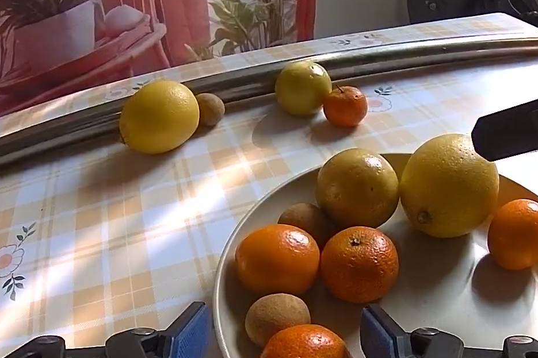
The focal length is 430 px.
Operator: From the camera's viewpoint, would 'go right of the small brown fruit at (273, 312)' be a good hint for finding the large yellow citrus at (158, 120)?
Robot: No.
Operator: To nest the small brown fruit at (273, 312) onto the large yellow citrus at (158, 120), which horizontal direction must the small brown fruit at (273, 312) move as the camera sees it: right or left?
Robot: Left.
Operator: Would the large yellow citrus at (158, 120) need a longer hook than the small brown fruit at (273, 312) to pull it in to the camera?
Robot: Yes.
